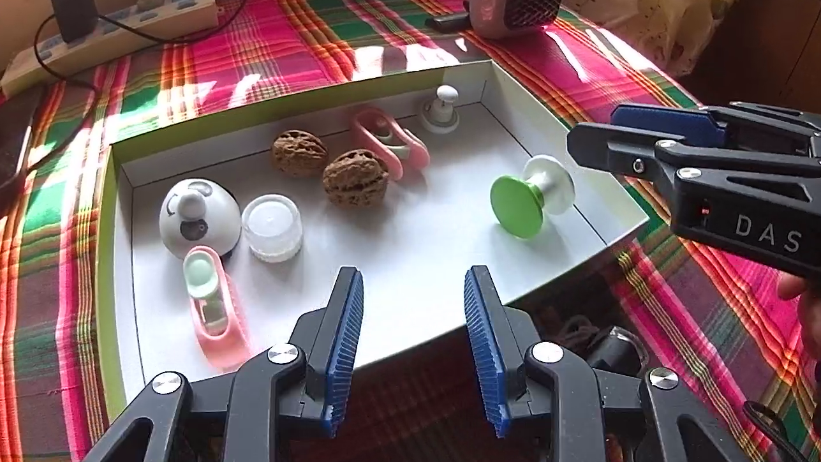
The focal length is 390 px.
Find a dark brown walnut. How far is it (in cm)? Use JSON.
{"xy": [353, 180], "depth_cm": 18.0}
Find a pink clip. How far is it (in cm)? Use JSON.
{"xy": [374, 131], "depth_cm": 22.0}
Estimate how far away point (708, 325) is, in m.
0.17
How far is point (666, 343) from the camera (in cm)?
15.8
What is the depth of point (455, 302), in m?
0.17
